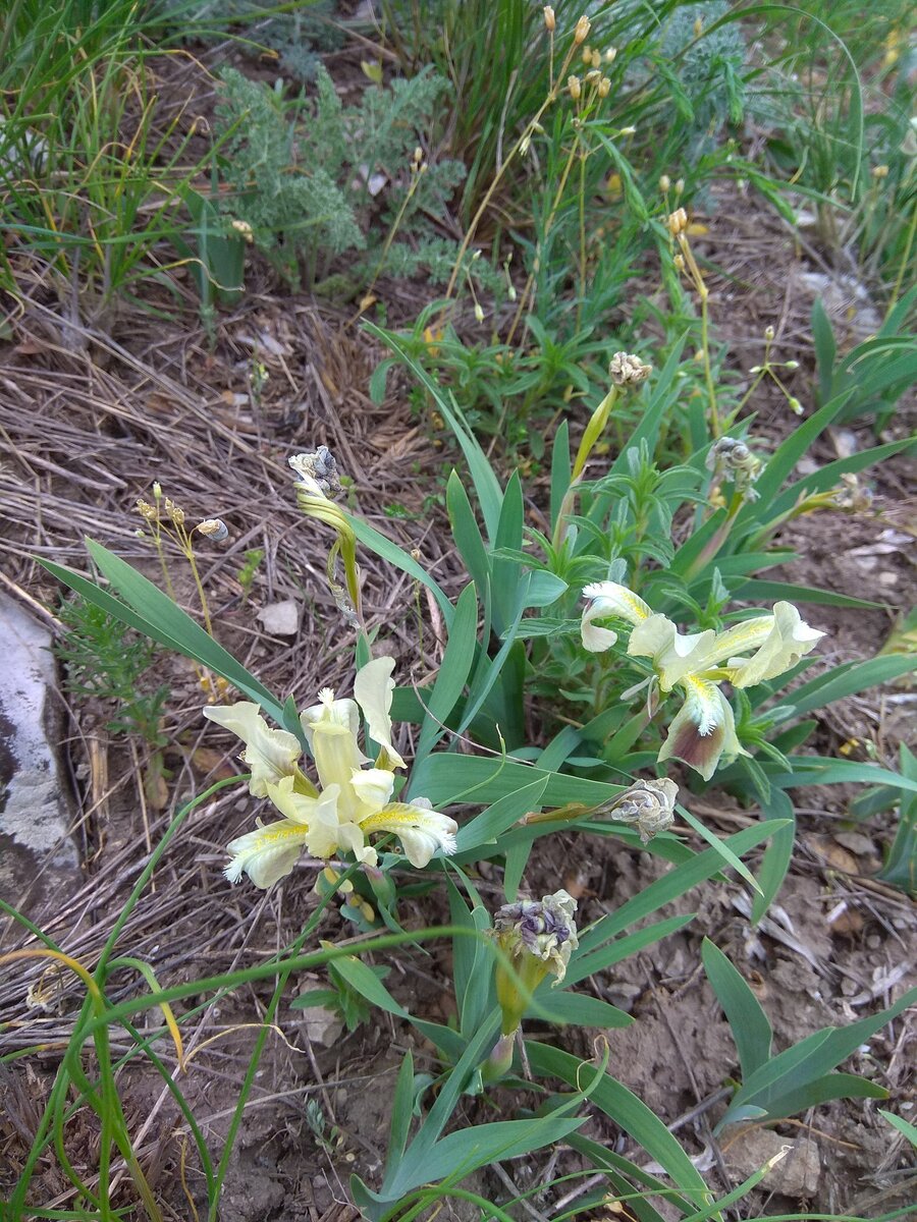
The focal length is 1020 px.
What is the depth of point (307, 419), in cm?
42.4
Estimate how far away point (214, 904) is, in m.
0.312
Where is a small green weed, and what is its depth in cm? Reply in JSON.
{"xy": [331, 173], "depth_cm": 44.4}
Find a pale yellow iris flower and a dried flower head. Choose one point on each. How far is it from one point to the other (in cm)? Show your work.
Pale yellow iris flower: at (336, 787), depth ≈ 23.5 cm
Dried flower head: at (538, 931), depth ≈ 23.6 cm
Gap in the image plane ≈ 5.7 cm
Depth gap = 23.6 − 23.5 = 0.1 cm
Straight-line distance = √(gap in the image plane² + depth gap²) = √(5.7² + 0.1²) = 5.7 cm
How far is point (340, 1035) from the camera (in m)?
0.297
